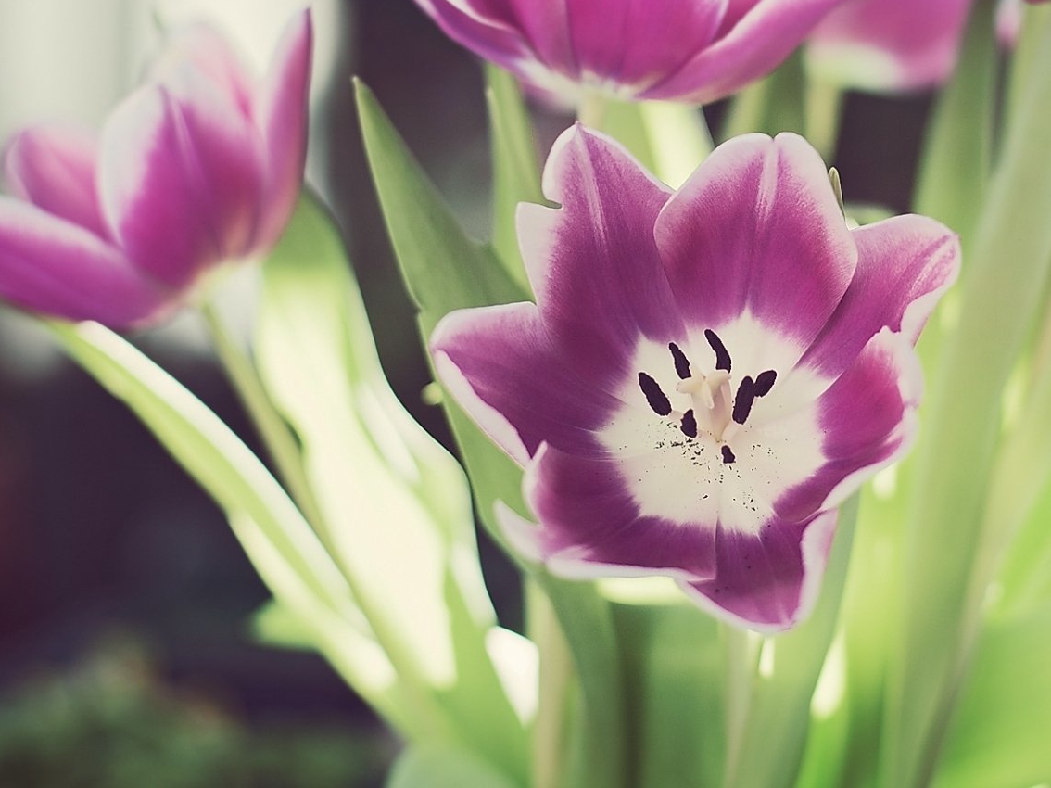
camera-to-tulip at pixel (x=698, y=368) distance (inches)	14
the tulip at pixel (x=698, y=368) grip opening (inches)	3
